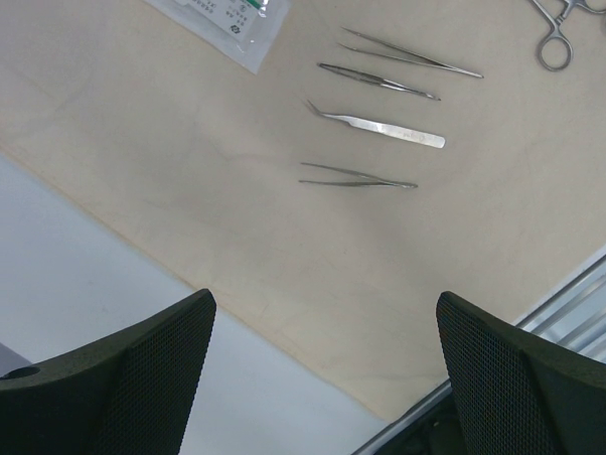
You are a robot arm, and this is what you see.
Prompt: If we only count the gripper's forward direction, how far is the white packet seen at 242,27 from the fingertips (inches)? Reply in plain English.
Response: For the fingertips to be even with the white packet seen at 242,27, the arm must advance 9.7 inches.

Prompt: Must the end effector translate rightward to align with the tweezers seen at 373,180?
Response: Yes

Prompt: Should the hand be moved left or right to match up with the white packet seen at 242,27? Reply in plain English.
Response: Relative to my fingers, the white packet seen at 242,27 is on my left.

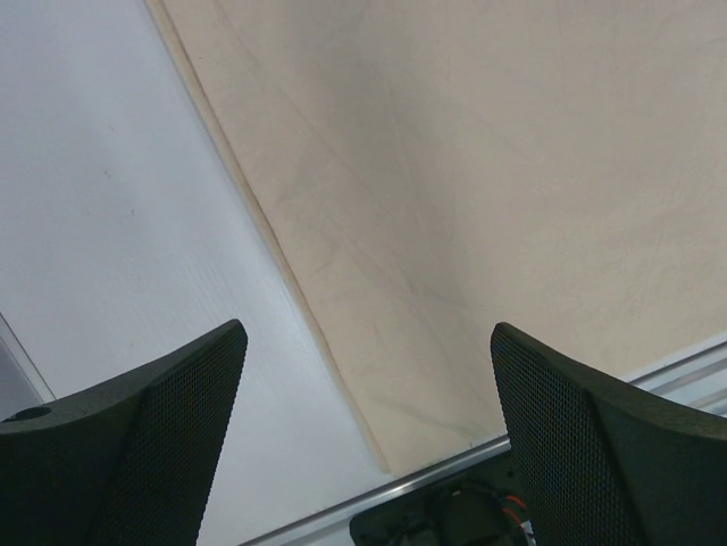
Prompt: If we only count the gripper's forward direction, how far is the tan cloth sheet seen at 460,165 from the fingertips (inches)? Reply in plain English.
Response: For the fingertips to be even with the tan cloth sheet seen at 460,165, the arm must advance 7.7 inches.

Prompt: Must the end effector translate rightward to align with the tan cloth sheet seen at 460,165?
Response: Yes

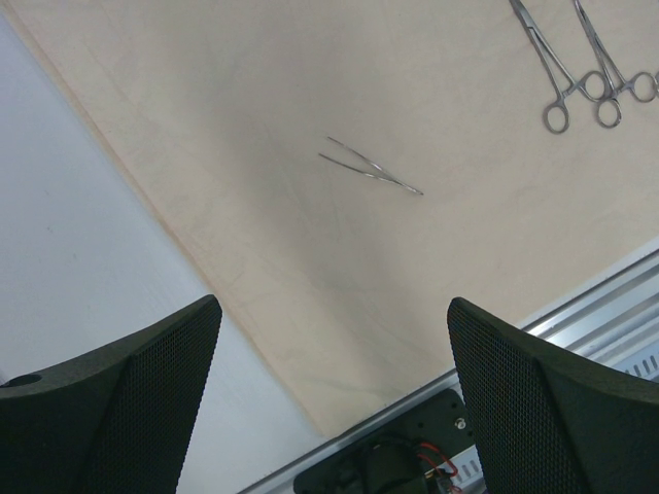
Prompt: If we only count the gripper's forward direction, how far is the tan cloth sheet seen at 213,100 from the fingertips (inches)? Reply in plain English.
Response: For the fingertips to be even with the tan cloth sheet seen at 213,100, the arm must advance 9.3 inches.

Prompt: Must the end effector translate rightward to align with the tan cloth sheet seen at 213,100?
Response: No

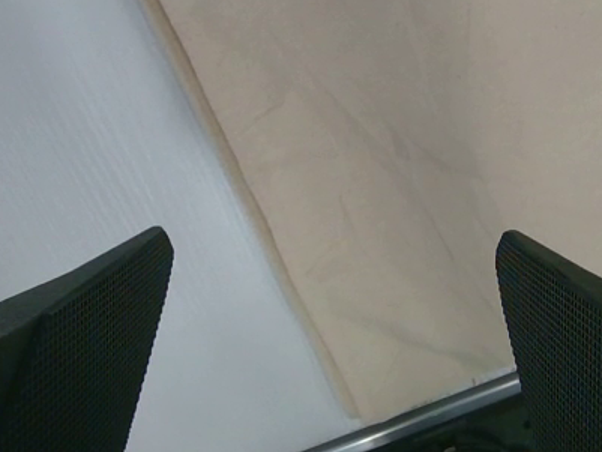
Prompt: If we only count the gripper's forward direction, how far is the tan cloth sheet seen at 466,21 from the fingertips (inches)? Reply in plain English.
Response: For the fingertips to be even with the tan cloth sheet seen at 466,21, the arm must advance 6.3 inches.

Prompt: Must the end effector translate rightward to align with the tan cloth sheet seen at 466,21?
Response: Yes

